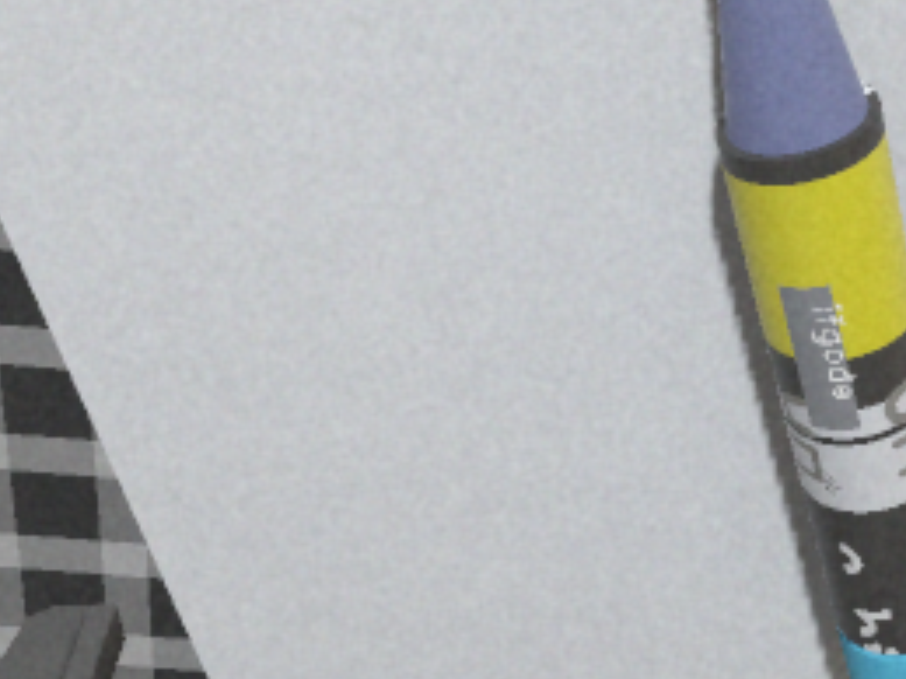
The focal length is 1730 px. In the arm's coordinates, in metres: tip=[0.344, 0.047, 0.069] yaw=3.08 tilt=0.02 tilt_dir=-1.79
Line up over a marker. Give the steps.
Marker: at (834, 285)
Spot straight below the gripper: (657, 194)
Gap right in the image ≈ 0.019 m
Gap up in the image ≈ -0.002 m
Image right, in the arm's axes = (cos(yaw), sin(yaw)) = (cos(3.08), sin(3.08)) = (-0.998, 0.062)
Image up, in the arm's axes = (-sin(yaw), cos(yaw)) = (-0.062, -0.998)
Move = gap right × image right + gap up × image up = 0.019 × (-0.998, 0.062) + (-0.002) × (-0.062, -0.998) = (-0.019, 0.003) m
Goal = tip + move = (0.344, 0.047) + (-0.019, 0.003) = (0.325, 0.050) m
Distance to move = √((-0.019)² + 0.003²) = 0.019 m
Already lined up (within 0.02 m)? 0.019 < 0.02, so yes
